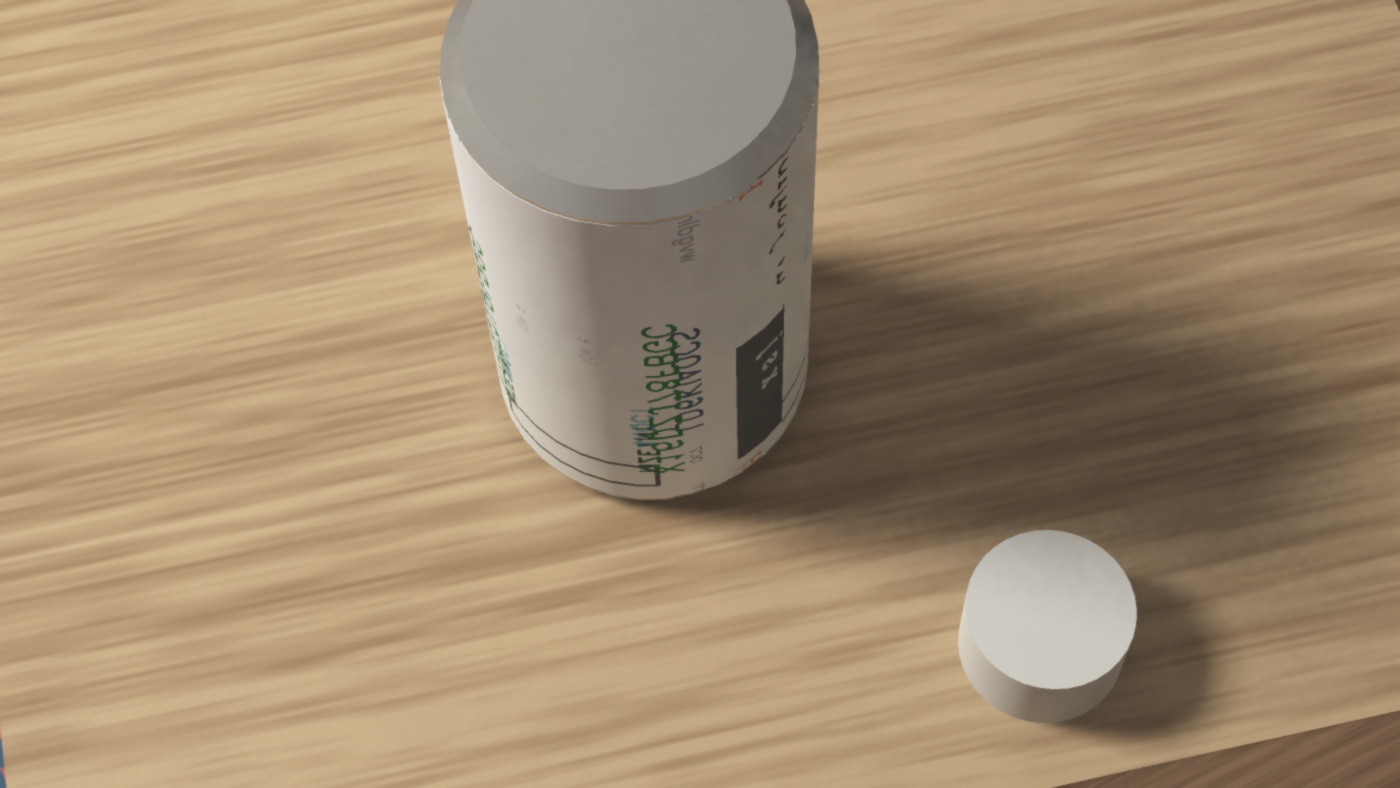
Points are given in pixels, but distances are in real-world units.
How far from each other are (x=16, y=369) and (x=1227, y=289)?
0.866ft

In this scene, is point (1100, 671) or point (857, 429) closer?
point (1100, 671)

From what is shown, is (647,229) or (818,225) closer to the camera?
(647,229)

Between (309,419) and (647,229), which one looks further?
(309,419)

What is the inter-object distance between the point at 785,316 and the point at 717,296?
33mm

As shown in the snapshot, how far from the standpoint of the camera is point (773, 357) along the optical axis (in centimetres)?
49.1

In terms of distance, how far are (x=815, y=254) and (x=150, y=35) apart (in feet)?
0.540

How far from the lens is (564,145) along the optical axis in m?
0.424

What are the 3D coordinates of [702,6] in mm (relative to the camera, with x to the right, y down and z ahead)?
(0, -67, 436)

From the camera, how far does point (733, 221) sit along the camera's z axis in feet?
1.417

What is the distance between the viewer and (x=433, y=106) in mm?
573

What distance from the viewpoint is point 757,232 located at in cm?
44.2

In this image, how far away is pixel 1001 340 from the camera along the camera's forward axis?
0.543 metres

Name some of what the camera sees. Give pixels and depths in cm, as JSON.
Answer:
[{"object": "cylinder", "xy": [1046, 626], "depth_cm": 49.2}]

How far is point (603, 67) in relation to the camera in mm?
431

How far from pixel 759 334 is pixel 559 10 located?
77 mm

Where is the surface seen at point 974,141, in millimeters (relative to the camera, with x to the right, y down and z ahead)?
(62, -57, 566)

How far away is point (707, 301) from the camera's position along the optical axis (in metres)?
0.452
